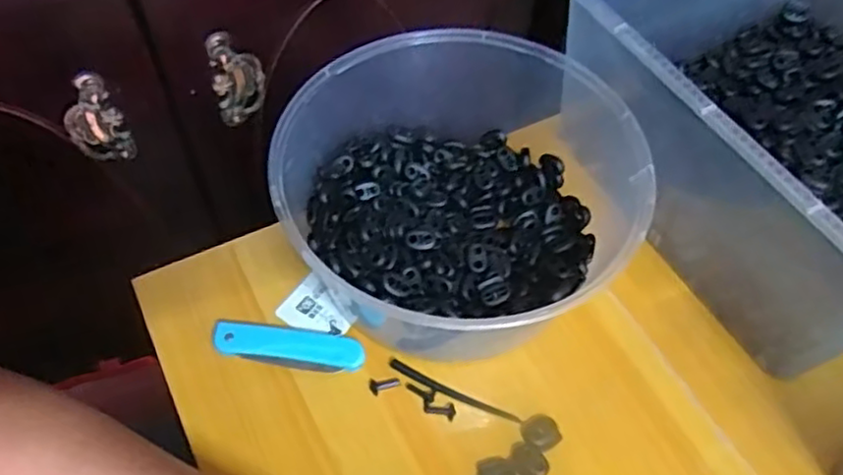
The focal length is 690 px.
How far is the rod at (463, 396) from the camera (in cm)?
44.4
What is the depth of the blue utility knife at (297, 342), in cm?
45.5
